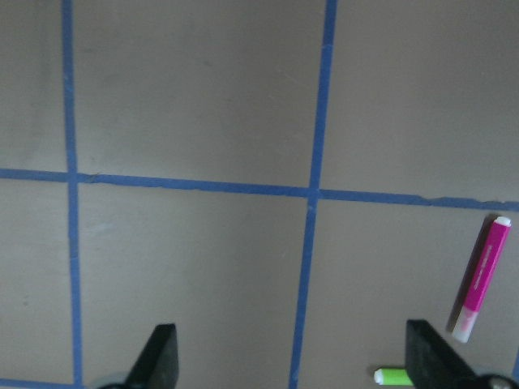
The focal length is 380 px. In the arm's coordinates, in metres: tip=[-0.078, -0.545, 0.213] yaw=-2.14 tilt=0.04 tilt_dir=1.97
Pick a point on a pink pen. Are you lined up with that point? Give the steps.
Pink pen: pixel (499, 228)
Going straight down, the gripper lands at: (278, 220)
Error right in the image ≈ 0.212 m
Error up in the image ≈ -0.010 m
Image right, in the arm's axes = (cos(yaw), sin(yaw)) = (cos(-2.14), sin(-2.14)) = (-0.539, -0.842)
Image up, in the arm's axes = (-sin(yaw), cos(yaw)) = (0.842, -0.539)
Move = error right × image right + error up × image up = 0.212 × (-0.539, -0.842) + (-0.010) × (0.842, -0.539) = (-0.123, -0.173) m
New position = tip + move = (-0.078, -0.545) + (-0.123, -0.173) = (-0.201, -0.718) m
Distance to move = √((-0.123)² + (-0.173)²) = 0.212 m
Lined up (within 0.02 m)? 0.212 ≥ 0.02, so no
